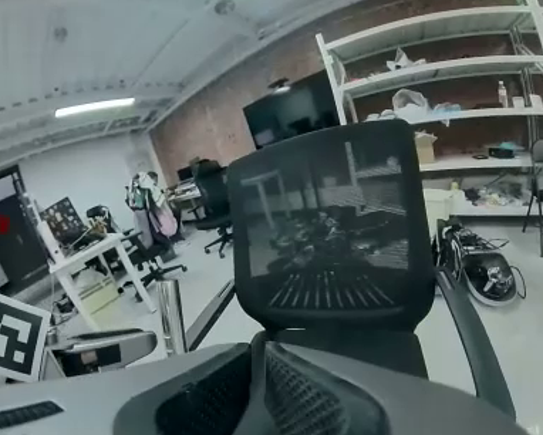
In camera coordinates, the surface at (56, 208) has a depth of 120.7 centimetres.
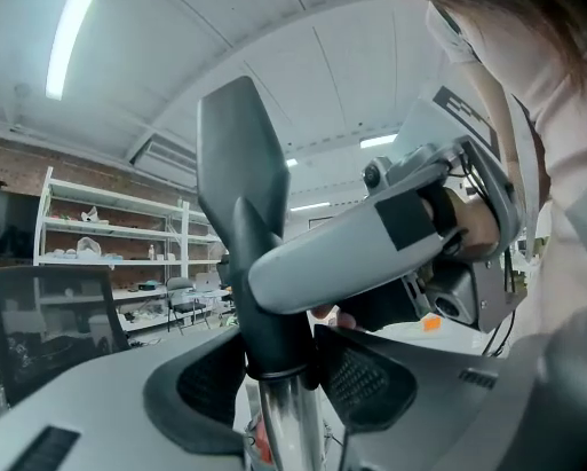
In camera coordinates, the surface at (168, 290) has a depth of 210.1 centimetres.
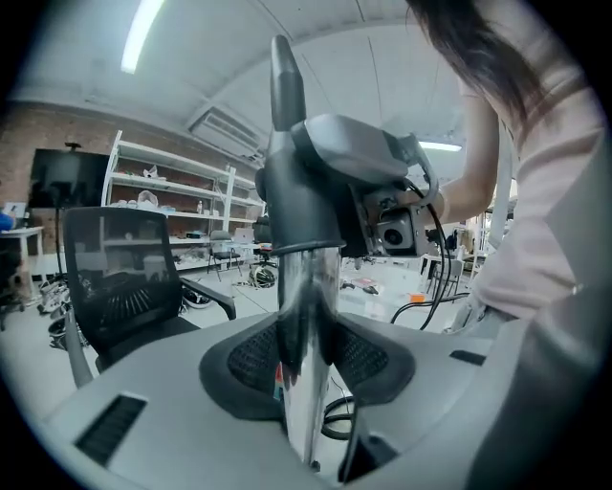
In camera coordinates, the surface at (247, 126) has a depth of 232.3 centimetres.
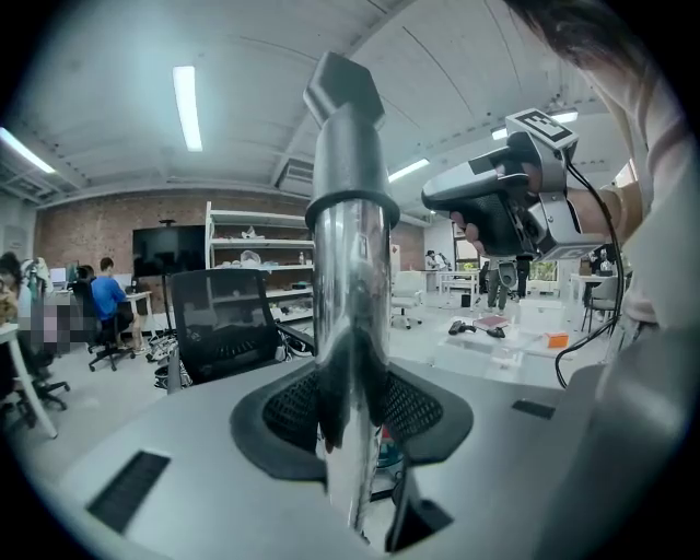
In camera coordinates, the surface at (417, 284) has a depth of 277.9 centimetres.
